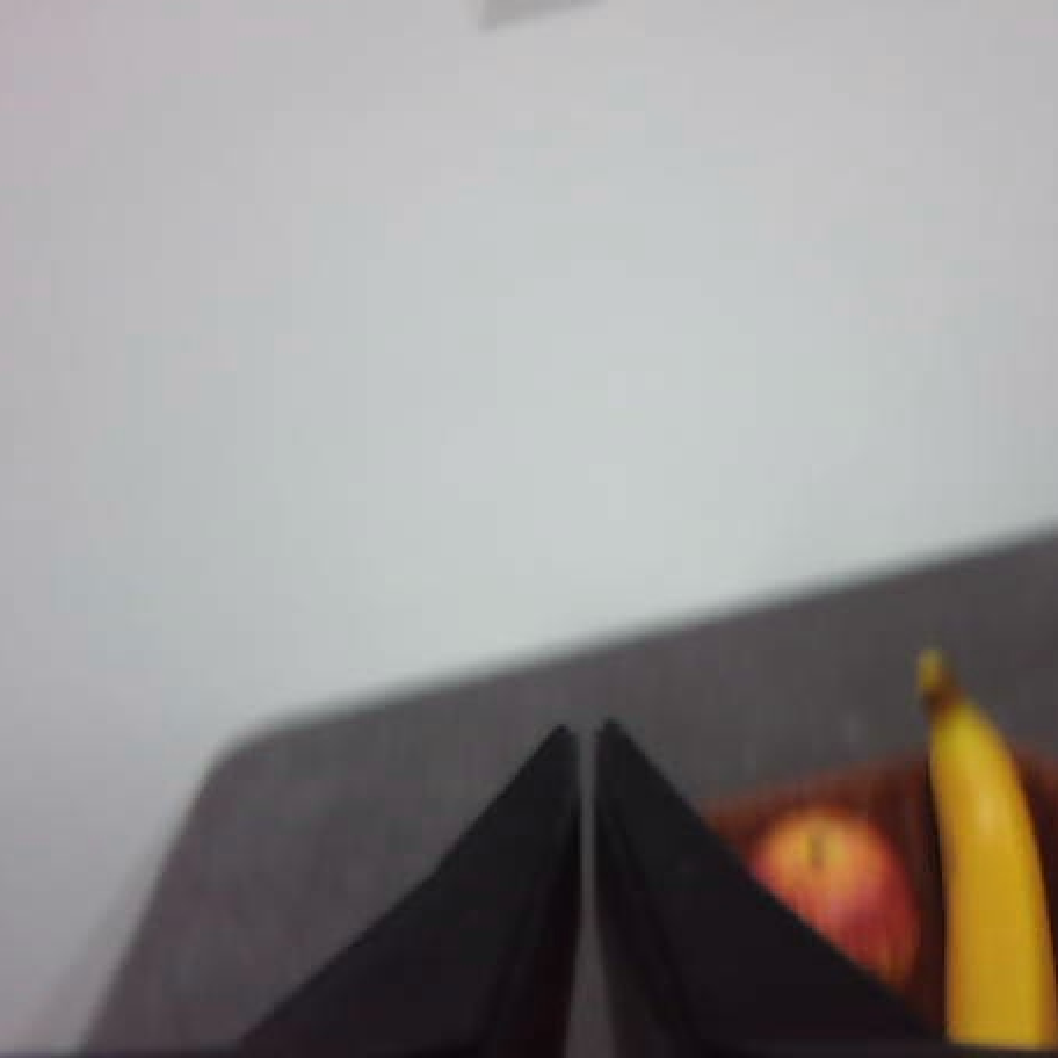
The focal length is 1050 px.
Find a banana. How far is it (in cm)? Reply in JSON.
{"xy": [1001, 959], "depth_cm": 38.7}
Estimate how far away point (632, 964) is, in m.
0.090
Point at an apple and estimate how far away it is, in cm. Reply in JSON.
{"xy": [827, 861], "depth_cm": 41.7}
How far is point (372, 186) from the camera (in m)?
0.683
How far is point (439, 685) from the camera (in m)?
0.801
